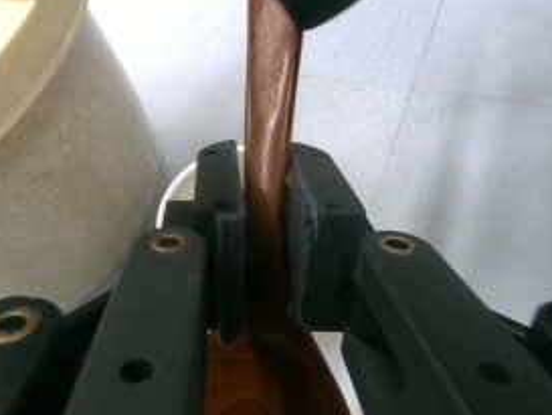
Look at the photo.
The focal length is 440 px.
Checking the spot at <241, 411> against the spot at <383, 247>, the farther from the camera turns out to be the spot at <241, 411>.
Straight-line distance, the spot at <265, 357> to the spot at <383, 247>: 4.3 cm.
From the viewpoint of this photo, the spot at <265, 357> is 10.6 cm away.
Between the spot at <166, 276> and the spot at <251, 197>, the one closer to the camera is the spot at <166, 276>.
